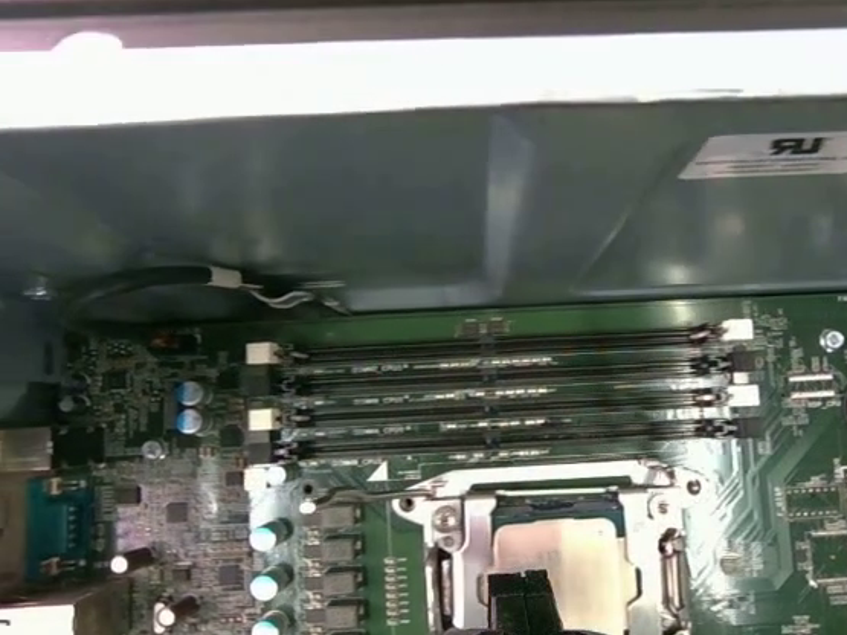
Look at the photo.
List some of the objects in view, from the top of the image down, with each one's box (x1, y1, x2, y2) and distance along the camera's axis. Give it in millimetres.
1. black cable: [63, 266, 212, 331]; 142 mm
2. black RAM slot: [293, 325, 722, 365]; 199 mm
3. black RAM slot: [296, 359, 726, 395]; 200 mm
4. cylindrical capacitor: [176, 380, 211, 408]; 190 mm
5. black RAM slot: [293, 389, 725, 429]; 200 mm
6. cylindrical capacitor: [58, 394, 92, 414]; 193 mm
7. cylindrical capacitor: [176, 408, 212, 435]; 190 mm
8. black RAM slot: [278, 420, 739, 461]; 199 mm
9. cylindrical capacitor: [264, 464, 298, 487]; 189 mm
10. cylindrical capacitor: [249, 519, 291, 553]; 187 mm
11. cylindrical capacitor: [110, 546, 156, 575]; 184 mm
12. cylindrical capacitor: [250, 563, 293, 601]; 186 mm
13. cylindrical capacitor: [156, 595, 200, 627]; 188 mm

